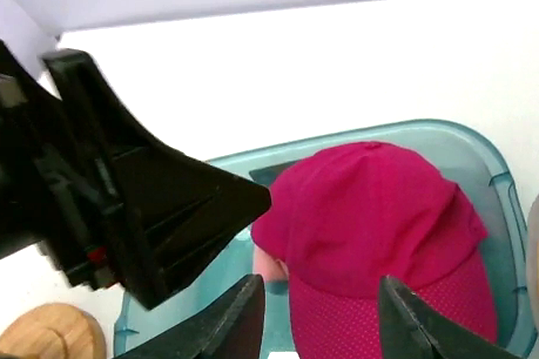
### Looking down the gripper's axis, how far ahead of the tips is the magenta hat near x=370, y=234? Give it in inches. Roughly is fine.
6 inches

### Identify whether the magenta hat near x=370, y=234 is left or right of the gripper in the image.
right

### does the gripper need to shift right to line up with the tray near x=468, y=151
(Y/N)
Y

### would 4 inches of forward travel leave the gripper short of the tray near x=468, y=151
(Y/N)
Y

